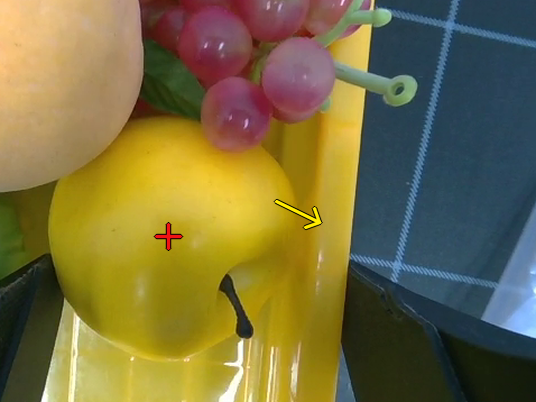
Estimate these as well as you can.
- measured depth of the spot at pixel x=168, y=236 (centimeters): 10.8
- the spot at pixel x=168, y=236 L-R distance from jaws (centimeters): 0.7 to the left
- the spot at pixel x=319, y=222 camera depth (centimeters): 13.0
